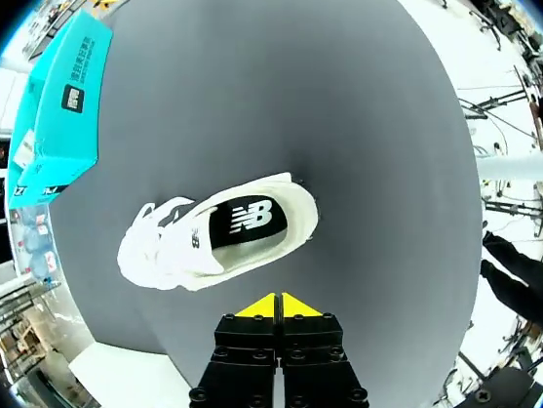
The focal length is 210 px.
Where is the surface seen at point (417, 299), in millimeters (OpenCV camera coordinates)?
(253, 161, 262)

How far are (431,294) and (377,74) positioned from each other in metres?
0.384

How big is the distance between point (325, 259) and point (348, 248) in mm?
36

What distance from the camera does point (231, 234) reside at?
23.6 cm

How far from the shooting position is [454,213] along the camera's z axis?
0.248 meters

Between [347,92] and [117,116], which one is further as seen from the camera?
[117,116]

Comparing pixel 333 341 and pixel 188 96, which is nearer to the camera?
pixel 333 341

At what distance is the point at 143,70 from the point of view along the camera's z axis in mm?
268

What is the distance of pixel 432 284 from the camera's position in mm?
258

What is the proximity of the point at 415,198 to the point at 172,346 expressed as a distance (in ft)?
1.641

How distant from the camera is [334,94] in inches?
9.94

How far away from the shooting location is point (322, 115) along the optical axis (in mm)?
256

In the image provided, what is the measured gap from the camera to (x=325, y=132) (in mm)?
258

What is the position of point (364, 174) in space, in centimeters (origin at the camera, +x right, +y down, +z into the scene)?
(12.5, -4.2, 25.8)

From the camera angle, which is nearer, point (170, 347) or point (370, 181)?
point (370, 181)

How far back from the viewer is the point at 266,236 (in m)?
0.235

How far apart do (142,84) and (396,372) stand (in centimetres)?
77.0
